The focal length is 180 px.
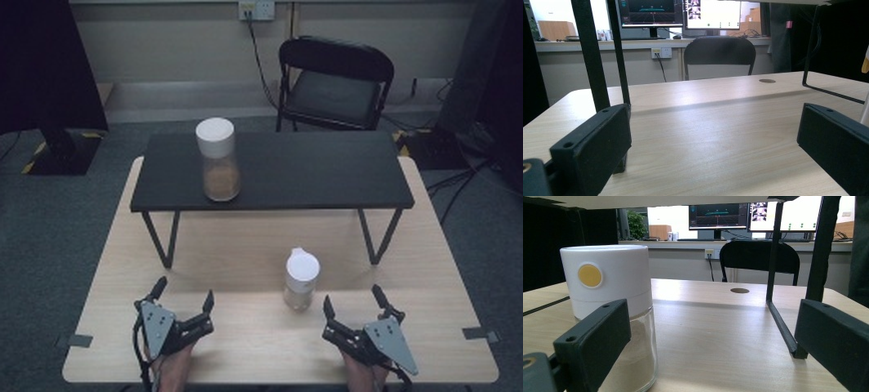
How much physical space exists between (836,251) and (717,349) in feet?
5.41

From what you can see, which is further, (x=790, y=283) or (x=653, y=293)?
(x=790, y=283)

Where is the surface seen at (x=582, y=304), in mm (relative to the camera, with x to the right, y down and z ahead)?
(-82, 7, 127)

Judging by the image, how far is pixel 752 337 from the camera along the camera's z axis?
27.5cm

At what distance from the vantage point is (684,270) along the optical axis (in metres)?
1.69

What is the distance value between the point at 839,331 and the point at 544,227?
4.987 feet

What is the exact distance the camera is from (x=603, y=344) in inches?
2.74

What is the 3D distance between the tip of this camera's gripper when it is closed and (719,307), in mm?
283

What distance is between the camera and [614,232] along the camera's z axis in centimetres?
140.9

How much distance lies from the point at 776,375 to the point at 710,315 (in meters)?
0.17

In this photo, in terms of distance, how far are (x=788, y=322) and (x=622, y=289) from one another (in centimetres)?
30.4

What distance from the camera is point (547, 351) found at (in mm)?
237

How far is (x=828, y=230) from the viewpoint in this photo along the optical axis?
7.45 inches

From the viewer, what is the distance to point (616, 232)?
4.643ft

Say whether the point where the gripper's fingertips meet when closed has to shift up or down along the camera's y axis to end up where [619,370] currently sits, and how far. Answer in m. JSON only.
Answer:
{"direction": "down", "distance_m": 0.057}

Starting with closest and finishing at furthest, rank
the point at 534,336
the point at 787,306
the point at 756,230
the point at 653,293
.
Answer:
the point at 534,336, the point at 787,306, the point at 653,293, the point at 756,230

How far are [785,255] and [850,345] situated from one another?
96.4 centimetres

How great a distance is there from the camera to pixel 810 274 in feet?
0.68

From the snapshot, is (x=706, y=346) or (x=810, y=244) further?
(x=810, y=244)

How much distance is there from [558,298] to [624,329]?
46.2cm

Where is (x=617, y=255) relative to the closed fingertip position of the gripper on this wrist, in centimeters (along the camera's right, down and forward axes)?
(-6.1, -3.5, 0.7)

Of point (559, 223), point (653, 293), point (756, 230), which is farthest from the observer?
point (756, 230)

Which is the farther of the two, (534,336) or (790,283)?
(790,283)

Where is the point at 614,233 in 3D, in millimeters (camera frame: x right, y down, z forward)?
(-646, -491, 1414)

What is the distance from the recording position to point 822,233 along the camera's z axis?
0.19 metres

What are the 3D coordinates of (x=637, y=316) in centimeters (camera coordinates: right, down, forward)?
(-4.6, 1.8, 14.2)

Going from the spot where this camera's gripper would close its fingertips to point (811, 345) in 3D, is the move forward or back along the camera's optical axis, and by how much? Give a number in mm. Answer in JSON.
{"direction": "back", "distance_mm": 27}
